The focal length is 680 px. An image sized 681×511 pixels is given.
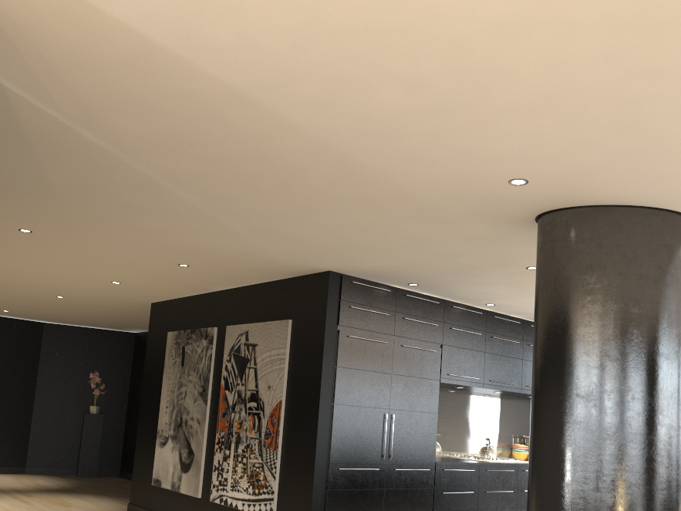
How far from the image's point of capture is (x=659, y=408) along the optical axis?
3708 millimetres

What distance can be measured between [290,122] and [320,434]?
348cm

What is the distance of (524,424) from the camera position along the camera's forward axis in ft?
29.5

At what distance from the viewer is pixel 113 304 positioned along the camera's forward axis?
9.47 meters

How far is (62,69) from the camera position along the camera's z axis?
2.88m

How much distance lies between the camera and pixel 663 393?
373 cm

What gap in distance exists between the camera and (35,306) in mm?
10249

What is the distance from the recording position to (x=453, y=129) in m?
3.15

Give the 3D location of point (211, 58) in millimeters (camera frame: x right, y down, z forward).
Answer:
(-492, -747, 2702)

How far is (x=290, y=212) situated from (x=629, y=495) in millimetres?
2673

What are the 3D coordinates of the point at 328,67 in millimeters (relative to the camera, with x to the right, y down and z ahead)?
(-44, -713, 2702)

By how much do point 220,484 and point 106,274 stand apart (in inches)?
99.6

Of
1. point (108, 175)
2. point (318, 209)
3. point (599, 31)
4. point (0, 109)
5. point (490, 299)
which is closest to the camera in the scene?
point (599, 31)

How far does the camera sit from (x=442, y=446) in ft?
25.9

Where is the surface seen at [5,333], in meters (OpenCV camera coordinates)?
(-5.92, 1.38, 11.95)

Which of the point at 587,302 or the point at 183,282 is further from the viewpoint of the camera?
the point at 183,282

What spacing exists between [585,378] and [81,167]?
3125mm

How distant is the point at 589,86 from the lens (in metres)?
2.69

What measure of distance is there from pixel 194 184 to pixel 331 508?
3.25 m

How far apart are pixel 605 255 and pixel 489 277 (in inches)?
84.7

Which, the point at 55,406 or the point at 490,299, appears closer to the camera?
the point at 490,299

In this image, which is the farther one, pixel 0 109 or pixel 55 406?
pixel 55 406

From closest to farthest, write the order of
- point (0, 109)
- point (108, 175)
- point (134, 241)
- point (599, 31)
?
point (599, 31) < point (0, 109) < point (108, 175) < point (134, 241)
